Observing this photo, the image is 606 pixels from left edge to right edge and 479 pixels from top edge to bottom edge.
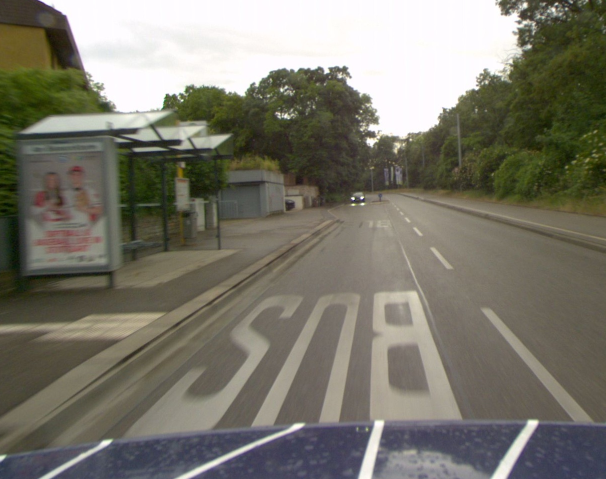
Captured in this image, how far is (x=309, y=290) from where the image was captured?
7.82 meters

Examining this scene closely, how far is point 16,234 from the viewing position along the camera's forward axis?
24.7 feet

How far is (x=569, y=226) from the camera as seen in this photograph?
13.2 metres

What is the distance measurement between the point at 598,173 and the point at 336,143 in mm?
47059

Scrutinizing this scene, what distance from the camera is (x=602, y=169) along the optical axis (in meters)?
15.8

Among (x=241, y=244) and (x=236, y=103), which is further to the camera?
(x=236, y=103)

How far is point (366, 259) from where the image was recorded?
10.7 metres

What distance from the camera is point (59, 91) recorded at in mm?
12185

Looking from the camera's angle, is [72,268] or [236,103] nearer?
[72,268]

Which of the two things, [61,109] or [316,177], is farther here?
[316,177]

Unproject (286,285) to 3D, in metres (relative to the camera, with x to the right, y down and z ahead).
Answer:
(-0.21, 0.80, 8.48)

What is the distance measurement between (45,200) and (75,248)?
0.84 m

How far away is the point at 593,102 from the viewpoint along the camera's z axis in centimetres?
2093

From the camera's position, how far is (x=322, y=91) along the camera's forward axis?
53.6 metres

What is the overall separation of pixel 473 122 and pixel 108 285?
2176 inches

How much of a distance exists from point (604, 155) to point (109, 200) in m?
17.3

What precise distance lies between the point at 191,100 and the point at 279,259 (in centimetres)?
5994

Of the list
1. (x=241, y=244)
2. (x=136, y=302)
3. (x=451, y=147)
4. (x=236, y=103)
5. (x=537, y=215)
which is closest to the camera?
(x=136, y=302)

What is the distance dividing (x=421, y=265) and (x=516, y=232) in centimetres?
618

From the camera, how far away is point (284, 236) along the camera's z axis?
51.6 feet

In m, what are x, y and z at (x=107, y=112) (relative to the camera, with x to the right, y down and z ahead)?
(-6.11, -4.16, 15.64)

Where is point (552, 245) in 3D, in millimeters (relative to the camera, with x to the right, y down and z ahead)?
(6476, 187, 10859)

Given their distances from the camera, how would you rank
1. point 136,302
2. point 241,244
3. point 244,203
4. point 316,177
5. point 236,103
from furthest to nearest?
point 236,103 → point 316,177 → point 244,203 → point 241,244 → point 136,302
